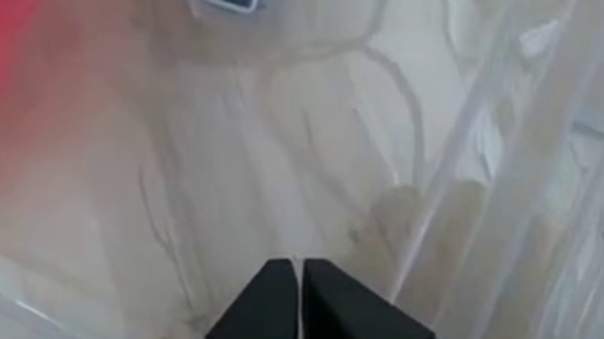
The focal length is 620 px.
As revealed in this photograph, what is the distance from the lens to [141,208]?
0.133m

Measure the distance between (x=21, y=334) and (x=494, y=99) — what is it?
4.45 inches

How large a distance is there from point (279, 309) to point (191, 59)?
7.2 centimetres

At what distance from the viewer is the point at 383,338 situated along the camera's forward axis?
0.077 meters

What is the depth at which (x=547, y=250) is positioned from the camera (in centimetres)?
11.9

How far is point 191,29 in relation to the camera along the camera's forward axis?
0.138m

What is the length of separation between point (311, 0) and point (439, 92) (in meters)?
0.033

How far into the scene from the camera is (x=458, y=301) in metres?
0.120

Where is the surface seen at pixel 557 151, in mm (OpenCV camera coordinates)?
(47, -3, 121)

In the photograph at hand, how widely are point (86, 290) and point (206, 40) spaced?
0.202 feet

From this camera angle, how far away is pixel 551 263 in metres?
0.118

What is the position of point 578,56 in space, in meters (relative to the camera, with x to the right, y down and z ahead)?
(0.052, -0.021, 0.123)

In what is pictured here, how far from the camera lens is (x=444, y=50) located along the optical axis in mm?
128

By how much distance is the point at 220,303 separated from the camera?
12.7cm

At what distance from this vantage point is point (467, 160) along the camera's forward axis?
4.86 inches

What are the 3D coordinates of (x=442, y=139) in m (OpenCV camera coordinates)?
(0.027, -0.006, 0.125)

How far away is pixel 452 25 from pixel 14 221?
10.6cm
